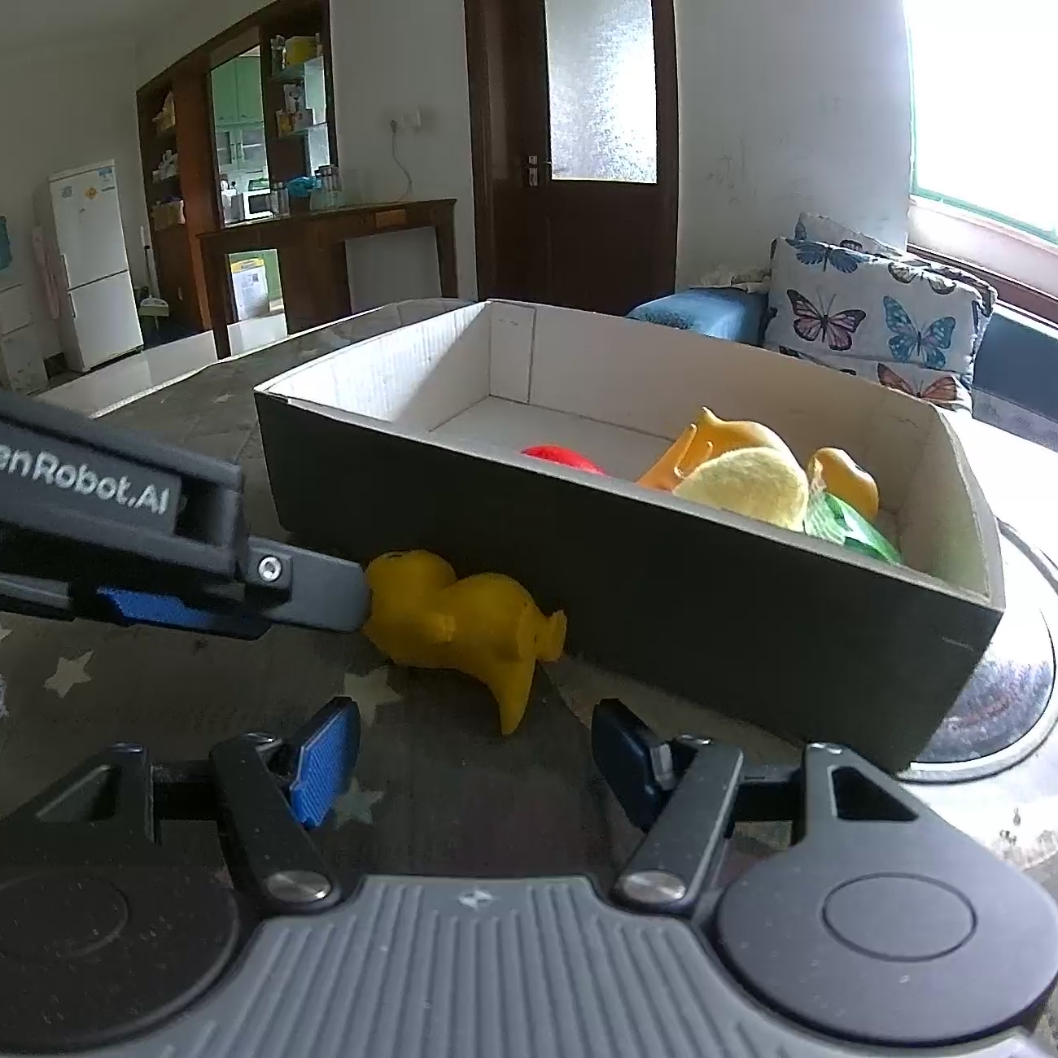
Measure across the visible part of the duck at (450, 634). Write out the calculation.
Physical size ≈ 3.5 cm
Edges: (429, 668), (490, 573)
Size in the image = sqrt((490 - 429)^2 + (668 - 573)^2) = 113 px
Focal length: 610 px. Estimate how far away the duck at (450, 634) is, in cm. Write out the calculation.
Distance = focal length * physical size / size in the image = 610 * 3.5 / 113 = 18.9 cm
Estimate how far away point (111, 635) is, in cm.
22.4
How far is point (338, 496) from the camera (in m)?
0.232
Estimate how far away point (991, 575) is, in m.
0.125
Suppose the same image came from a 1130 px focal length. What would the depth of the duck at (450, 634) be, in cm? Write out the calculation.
Distance = focal length * physical size / size in the image = 1130 * 3.5 / 113 = 35.0 cm
